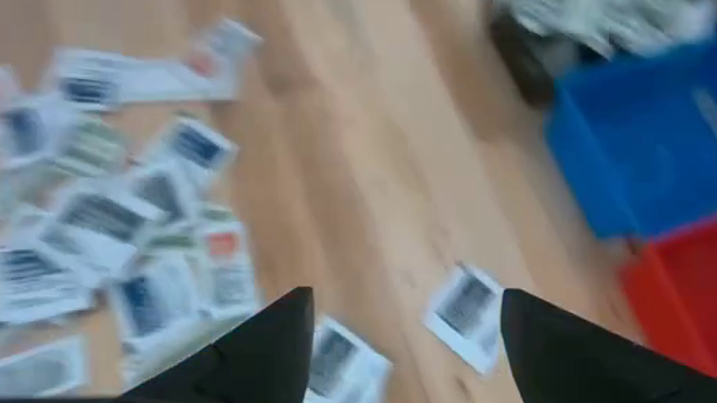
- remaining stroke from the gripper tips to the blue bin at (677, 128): 25.5 centimeters
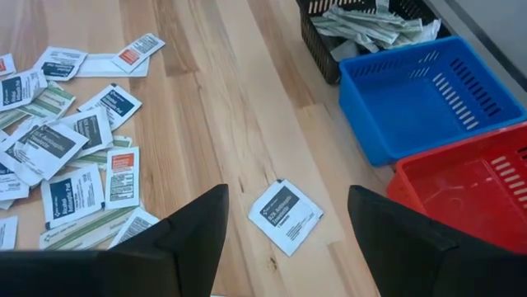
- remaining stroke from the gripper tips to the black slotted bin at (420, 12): 27.3 centimeters
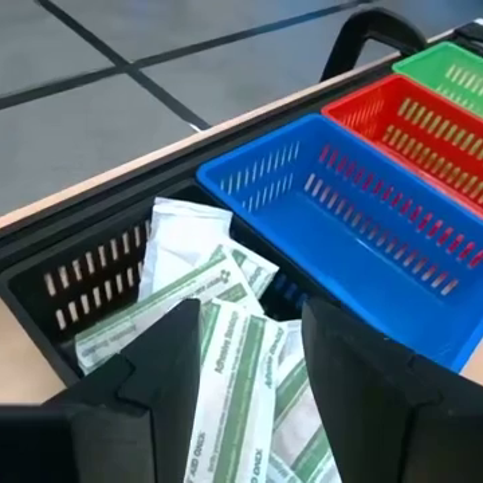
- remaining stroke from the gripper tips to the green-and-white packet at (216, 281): 8.7 centimeters
